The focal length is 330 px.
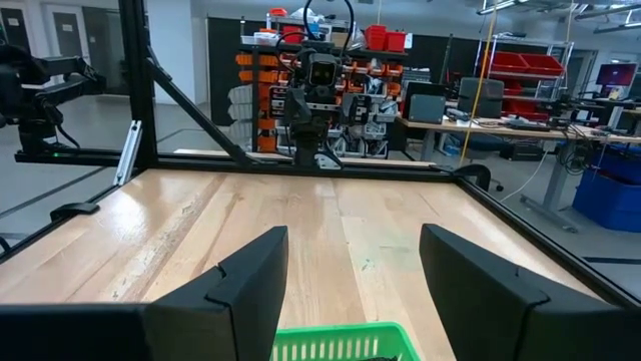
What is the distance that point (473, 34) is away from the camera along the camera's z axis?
4848mm

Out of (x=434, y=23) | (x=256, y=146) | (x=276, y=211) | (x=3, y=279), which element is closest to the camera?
(x=3, y=279)

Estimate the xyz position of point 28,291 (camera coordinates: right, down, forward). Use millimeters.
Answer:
(-309, 113, 336)

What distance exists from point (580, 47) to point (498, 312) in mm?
6335

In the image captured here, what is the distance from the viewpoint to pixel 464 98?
3314mm

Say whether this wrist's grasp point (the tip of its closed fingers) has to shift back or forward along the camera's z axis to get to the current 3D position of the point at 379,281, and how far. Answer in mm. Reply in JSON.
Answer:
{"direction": "forward", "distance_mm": 288}

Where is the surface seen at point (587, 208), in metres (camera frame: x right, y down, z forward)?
(2.425, 0.227, 2.936)

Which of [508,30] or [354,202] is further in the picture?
[508,30]

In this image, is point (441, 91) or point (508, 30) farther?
point (508, 30)

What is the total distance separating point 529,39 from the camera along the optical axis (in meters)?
4.763

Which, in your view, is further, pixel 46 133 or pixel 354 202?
pixel 46 133

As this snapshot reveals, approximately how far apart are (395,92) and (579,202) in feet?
7.160

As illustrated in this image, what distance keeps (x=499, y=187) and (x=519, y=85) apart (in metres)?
2.123

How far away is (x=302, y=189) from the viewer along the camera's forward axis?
672 mm

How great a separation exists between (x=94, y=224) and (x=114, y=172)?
0.292 meters

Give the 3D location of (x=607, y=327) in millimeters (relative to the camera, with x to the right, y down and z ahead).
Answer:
(38, 19, 43)

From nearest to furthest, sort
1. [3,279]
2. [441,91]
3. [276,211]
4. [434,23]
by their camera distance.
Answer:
[3,279]
[276,211]
[441,91]
[434,23]

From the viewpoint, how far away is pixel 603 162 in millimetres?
2786

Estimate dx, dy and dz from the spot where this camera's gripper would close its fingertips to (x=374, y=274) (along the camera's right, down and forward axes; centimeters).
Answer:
(5.5, 9.7, 30.3)

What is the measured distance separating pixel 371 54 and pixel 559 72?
12.678 ft

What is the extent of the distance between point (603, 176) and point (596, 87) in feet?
9.466

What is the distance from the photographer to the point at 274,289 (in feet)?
0.285

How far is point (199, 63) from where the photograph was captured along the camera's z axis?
16.279ft

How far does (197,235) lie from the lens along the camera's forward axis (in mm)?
467

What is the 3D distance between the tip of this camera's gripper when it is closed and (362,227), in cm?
43.1

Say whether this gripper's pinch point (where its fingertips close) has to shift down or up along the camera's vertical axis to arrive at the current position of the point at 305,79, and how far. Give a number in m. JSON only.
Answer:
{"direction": "up", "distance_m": 0.204}

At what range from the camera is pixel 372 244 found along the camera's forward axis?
483 millimetres
